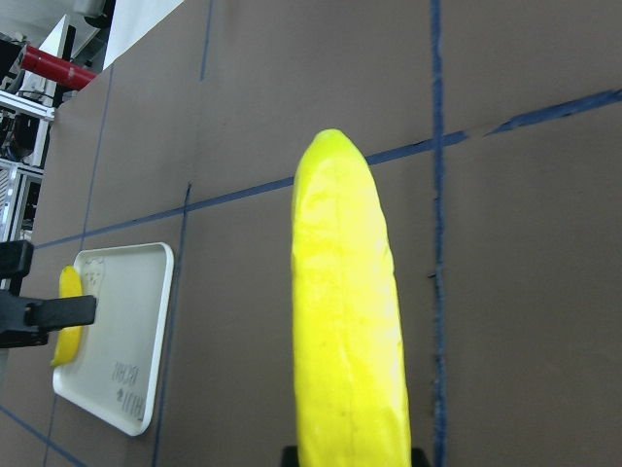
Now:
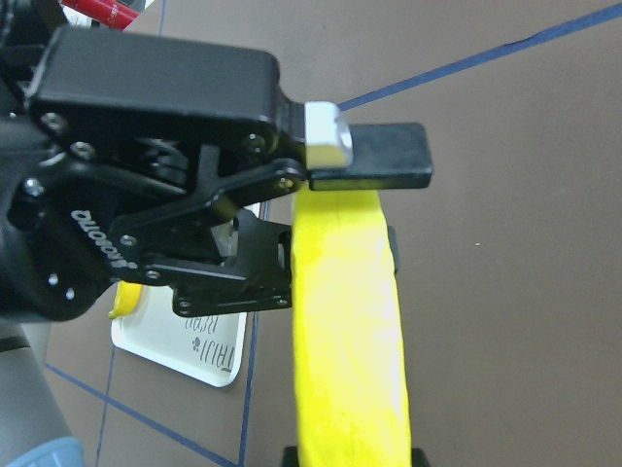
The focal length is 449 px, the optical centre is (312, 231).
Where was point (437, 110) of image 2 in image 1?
hidden
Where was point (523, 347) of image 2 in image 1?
hidden
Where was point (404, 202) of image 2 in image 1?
[269, 284]
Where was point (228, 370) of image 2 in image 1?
[142, 420]
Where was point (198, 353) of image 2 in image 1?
[121, 403]
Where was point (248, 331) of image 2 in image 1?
[159, 385]
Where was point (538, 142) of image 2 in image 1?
hidden
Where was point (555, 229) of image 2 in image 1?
hidden
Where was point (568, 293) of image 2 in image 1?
hidden
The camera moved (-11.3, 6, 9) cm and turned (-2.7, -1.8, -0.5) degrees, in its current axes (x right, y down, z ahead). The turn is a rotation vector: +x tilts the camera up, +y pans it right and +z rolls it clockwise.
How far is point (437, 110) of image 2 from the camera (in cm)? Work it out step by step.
Same point in image 1: hidden, so can't triangulate
Depth ~ 39.1 cm
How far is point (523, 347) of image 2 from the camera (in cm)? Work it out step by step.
Same point in image 1: hidden, so can't triangulate
Depth ~ 30.8 cm
